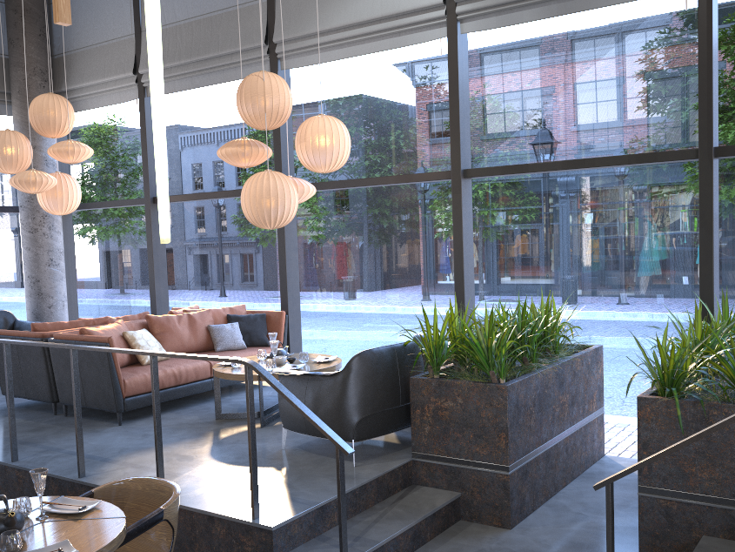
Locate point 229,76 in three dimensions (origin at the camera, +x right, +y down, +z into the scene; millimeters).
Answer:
(-1482, -2139, 8346)

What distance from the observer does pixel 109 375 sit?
626 cm

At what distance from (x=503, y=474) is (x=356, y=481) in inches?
35.7

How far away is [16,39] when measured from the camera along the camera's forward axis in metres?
9.64

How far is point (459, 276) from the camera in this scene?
22.5ft

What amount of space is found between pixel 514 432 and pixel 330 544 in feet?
4.45

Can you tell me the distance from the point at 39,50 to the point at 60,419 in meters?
5.26

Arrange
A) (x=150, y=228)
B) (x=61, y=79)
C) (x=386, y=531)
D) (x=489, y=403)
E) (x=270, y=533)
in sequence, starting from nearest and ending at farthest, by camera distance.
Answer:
1. (x=270, y=533)
2. (x=386, y=531)
3. (x=489, y=403)
4. (x=150, y=228)
5. (x=61, y=79)

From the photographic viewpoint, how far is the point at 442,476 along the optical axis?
4966 mm

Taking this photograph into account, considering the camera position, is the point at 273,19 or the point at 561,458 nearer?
the point at 561,458

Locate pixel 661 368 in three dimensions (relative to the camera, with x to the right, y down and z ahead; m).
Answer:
(1.67, 0.53, 4.35)

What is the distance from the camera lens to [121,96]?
9.38 meters

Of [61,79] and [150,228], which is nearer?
[150,228]

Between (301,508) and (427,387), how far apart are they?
122 centimetres

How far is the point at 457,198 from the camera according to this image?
682 cm

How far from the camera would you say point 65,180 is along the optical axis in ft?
28.2

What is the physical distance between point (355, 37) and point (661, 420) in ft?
15.5

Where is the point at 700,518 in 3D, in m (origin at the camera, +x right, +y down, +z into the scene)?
(1.78, 1.29, 4.06)

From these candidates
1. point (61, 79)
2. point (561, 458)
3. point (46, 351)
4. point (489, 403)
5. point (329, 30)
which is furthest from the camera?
point (61, 79)

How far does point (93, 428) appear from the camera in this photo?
627 centimetres

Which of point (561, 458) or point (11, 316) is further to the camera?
point (11, 316)

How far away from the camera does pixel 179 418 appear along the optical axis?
6.52 m

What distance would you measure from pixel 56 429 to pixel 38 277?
13.3ft
